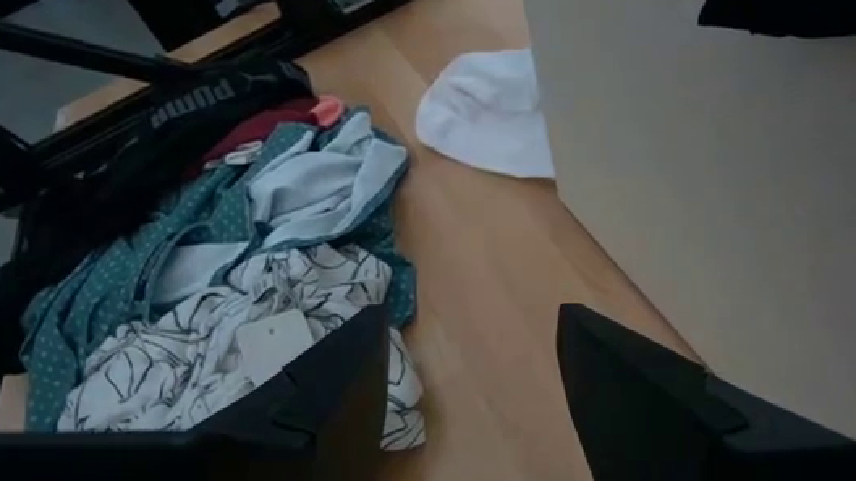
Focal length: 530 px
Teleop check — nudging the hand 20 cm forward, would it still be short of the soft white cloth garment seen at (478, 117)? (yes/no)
Yes.
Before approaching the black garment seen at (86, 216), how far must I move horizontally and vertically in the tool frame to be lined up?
27 cm to the left, 7 cm down.
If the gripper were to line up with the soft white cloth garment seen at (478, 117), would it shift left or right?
Right.
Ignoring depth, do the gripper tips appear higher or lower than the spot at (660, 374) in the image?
Higher.
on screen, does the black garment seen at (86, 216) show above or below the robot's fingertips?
Above.
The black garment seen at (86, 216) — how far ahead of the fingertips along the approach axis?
28 cm.
